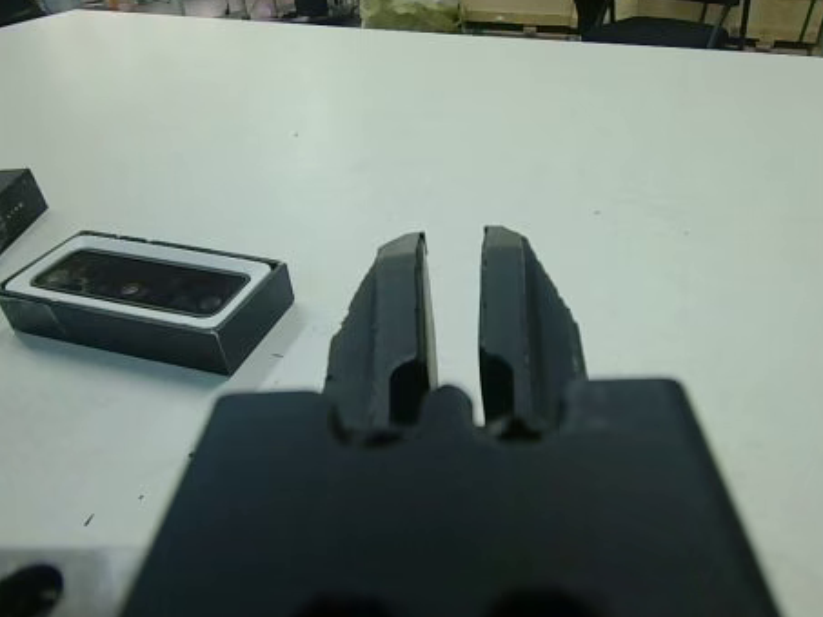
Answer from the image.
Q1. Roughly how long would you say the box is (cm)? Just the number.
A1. 10.9

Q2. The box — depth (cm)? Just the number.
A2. 19.7

